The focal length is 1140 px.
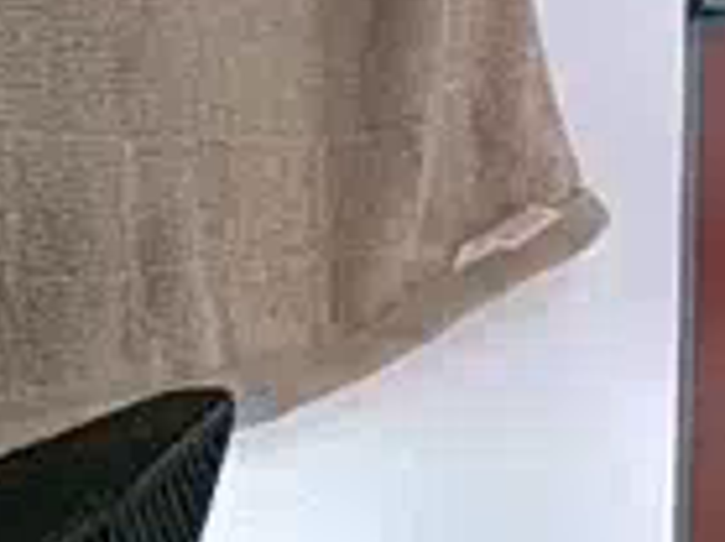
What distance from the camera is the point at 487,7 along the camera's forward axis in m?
0.36

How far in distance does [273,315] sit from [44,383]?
0.07 metres

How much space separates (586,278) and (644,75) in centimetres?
9.1

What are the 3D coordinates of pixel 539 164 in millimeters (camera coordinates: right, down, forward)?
(58, -35, 372)

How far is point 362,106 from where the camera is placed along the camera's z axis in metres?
0.33

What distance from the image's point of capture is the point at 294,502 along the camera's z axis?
324 millimetres

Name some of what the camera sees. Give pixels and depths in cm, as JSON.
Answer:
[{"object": "pale tag", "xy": [508, 237], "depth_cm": 36.7}]

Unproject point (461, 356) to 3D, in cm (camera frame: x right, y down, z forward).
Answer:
(3.3, 2.7, 37.1)

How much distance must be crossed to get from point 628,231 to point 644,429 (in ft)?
0.26

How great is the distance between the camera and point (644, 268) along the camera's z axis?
0.45 metres

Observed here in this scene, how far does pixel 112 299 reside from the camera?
0.917 ft

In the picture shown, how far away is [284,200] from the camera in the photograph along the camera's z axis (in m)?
0.32

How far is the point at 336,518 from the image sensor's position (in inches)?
13.22

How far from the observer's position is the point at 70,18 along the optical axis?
0.27 metres
